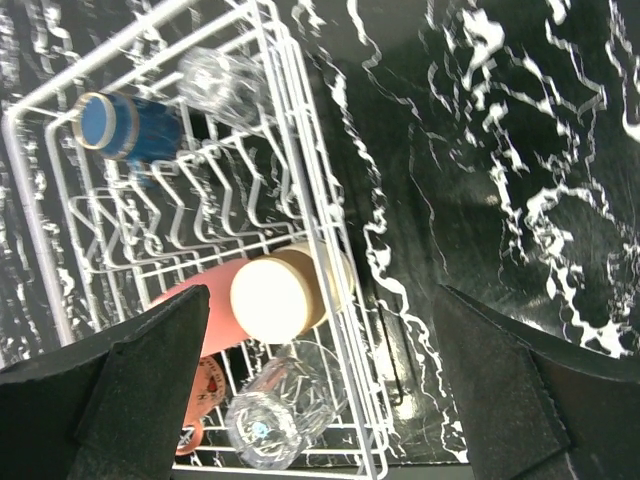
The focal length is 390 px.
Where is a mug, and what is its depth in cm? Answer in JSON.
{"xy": [207, 390], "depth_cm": 40.7}
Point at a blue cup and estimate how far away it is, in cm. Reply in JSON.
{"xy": [125, 127], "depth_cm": 35.0}
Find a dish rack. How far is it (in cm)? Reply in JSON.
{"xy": [241, 192], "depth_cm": 41.8}
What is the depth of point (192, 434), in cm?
42.3
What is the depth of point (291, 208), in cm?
39.4
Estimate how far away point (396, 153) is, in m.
0.34
